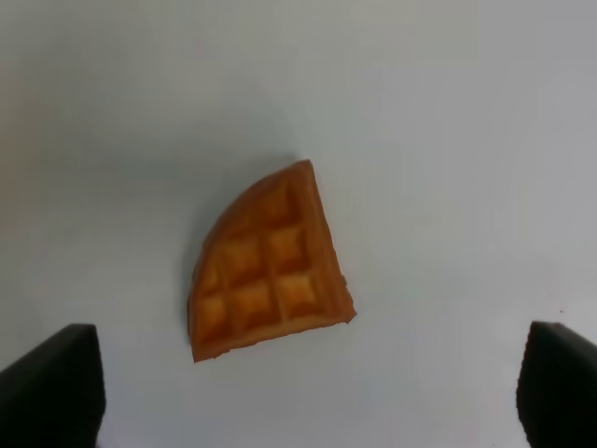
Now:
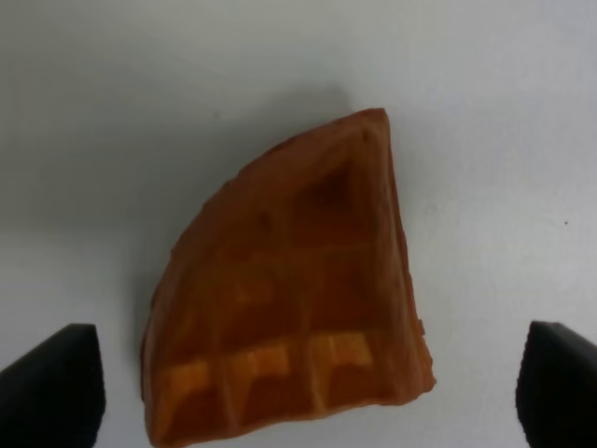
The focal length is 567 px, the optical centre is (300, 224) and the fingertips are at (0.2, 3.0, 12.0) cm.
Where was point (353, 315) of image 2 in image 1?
[299, 266]
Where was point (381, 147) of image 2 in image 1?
[307, 177]
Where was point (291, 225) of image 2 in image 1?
[261, 218]
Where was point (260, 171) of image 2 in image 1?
[245, 193]
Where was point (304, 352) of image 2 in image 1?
[273, 287]
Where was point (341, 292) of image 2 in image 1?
[291, 253]
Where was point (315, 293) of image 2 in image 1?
[277, 254]
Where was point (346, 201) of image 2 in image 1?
[289, 204]
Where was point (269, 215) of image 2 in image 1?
[249, 213]
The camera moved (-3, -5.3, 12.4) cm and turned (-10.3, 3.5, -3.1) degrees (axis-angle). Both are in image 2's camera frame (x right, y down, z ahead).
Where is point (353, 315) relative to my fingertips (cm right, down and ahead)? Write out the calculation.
In image 1: (299, 266)
Lens distortion: small
With the camera's turn undone = (299, 266) rotated by (10.3, -3.5, 3.1) degrees = (265, 163)
Disparity in y = 163 - 315 = -152 px
Pixels from centre = 163 - 224 = -61 px
Depth = (focal length × move down - pixels from centre × move ahead) / disparity = (567 × (-5.3) - (-61) × 12.4) / (-152) = (-3005.1 - (-756.4)) / (-152) = -2248.7 / (-152) = 14.8 cm
Right of the camera = (x - centre x) × depth / focal length = (353 - 300) × 14.8 / 567 = 1.4 cm
Down from the camera = (y - centre y) × depth / focal length = (315 - 224) × 14.8 / 567 = 2.4 cm
Offset = (right, down, depth) - fingertips = (1.4, 2.4, 14.8) - (0.2, 3.0, 12.0) = (1.2, -0.6, 2.8) cm
Would closing now pinch that exact spot? no
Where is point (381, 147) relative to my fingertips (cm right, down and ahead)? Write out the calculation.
In image 1: (307, 177)
Lens distortion: small
With the camera's turn undone = (307, 177) rotated by (10.3, -3.5, 3.1) degrees = (277, 71)
Disparity in x = 277 - 381 = -104 px
Pixels from centre = 277 - 300 = -23 px
Depth = (focal length × move right - pixels from centre × move ahead) / disparity = (567 × (-3) - (-23) × 12.4) / (-104) = (-1701 - (-285.2)) / (-104) = -1415.8 / (-104) = 13.6 cm
Right of the camera = (x - centre x) × depth / focal length = (381 - 300) × 13.6 / 567 = 1.9 cm
Down from the camera = (y - centre y) × depth / focal length = (147 - 224) × 13.6 / 567 = -1.8 cm
Offset = (right, down, depth) - fingertips = (1.9, -1.8, 13.6) - (0.2, 3.0, 12.0) = (1.7, -4.8, 1.6) cm
Would closing now pinch that exact spot? no
